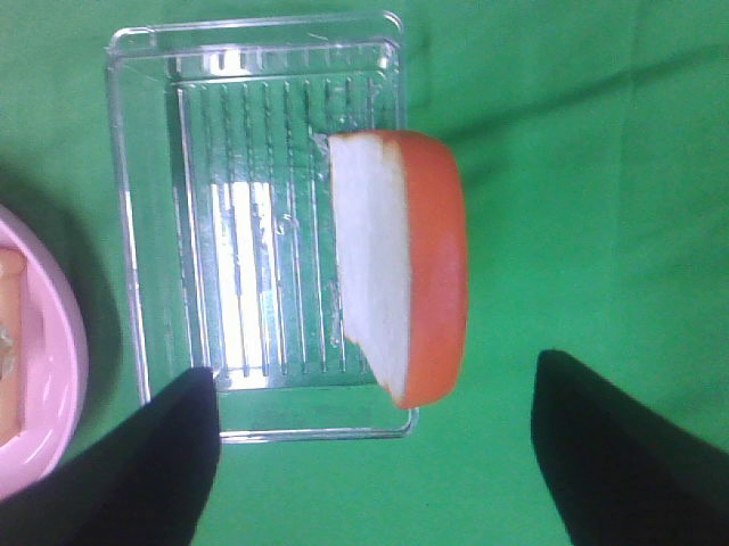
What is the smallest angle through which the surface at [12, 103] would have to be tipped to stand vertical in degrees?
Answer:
90
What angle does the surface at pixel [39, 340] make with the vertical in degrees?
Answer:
86
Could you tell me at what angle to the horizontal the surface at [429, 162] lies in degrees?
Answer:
37
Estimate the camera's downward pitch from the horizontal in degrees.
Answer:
79
